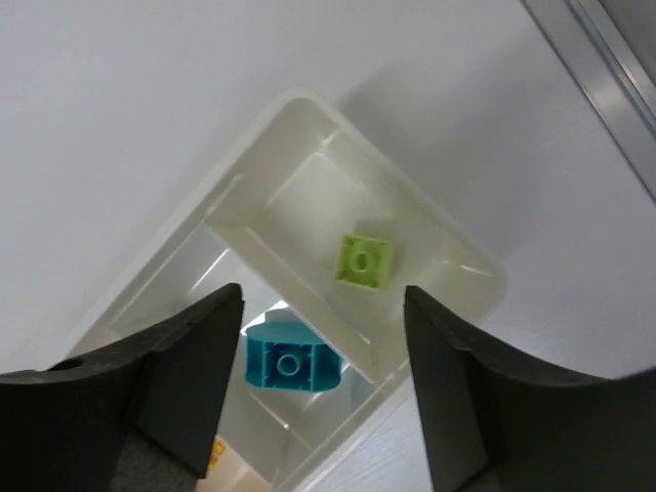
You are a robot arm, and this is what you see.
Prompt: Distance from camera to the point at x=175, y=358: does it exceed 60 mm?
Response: yes

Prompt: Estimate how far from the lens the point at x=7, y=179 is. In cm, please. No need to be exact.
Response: Close to 30 cm.

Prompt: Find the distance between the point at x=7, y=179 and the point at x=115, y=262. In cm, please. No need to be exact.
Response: Best guess: 11 cm.

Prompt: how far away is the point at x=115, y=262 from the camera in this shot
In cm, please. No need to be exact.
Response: It's 30 cm away.

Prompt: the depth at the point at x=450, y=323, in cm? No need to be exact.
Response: 10 cm or so.

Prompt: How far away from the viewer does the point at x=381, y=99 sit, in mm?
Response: Approximately 275 mm.

